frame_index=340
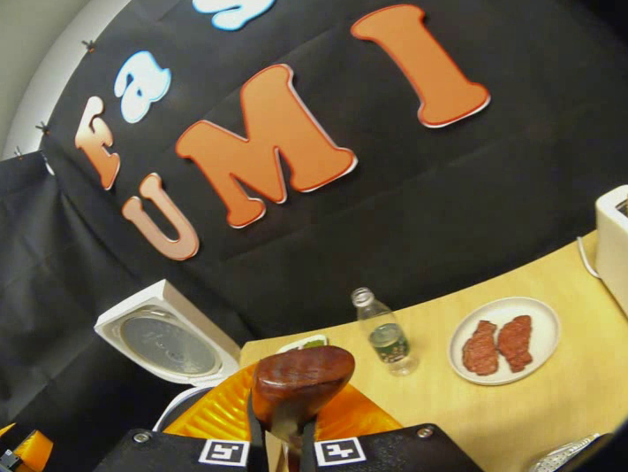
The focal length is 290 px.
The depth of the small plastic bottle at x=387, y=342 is 42.2 cm.
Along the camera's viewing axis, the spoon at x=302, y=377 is 8.0 cm out.
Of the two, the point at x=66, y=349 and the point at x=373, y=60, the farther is the point at x=66, y=349.
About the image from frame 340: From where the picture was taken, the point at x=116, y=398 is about 75.5 cm away.
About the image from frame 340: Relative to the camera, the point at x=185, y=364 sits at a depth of 43.8 cm.
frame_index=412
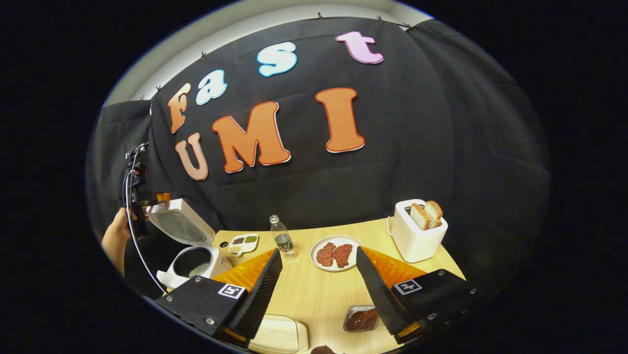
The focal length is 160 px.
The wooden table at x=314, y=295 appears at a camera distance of 36.1 cm.
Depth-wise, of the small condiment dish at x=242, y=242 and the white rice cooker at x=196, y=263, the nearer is the white rice cooker.
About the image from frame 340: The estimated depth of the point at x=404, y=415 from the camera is 36.8 cm.
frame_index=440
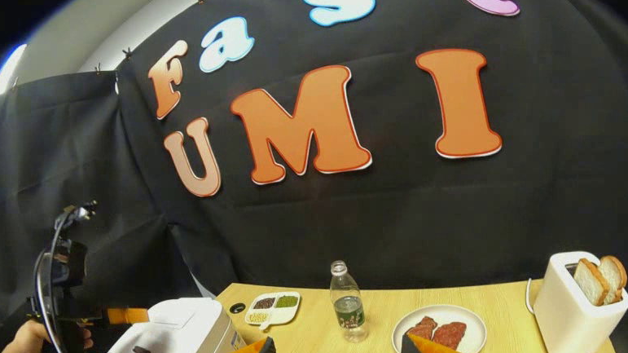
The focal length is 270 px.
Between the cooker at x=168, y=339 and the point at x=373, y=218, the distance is 58.7 cm.
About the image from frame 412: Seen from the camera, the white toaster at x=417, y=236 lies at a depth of 34.3 cm.
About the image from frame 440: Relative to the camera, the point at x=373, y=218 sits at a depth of 67.4 cm.
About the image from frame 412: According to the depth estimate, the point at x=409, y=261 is 37.5 cm from the camera.
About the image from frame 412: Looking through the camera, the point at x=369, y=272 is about 10.3 cm away.
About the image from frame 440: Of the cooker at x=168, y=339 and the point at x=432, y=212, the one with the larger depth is the point at x=432, y=212.
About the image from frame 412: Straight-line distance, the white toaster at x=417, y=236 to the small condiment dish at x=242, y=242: 76.5 cm.
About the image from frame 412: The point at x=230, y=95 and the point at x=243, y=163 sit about 40.4 cm from each other.
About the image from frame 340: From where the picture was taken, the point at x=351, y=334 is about 68.2 cm away.
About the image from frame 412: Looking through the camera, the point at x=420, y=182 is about 68.1 cm away.
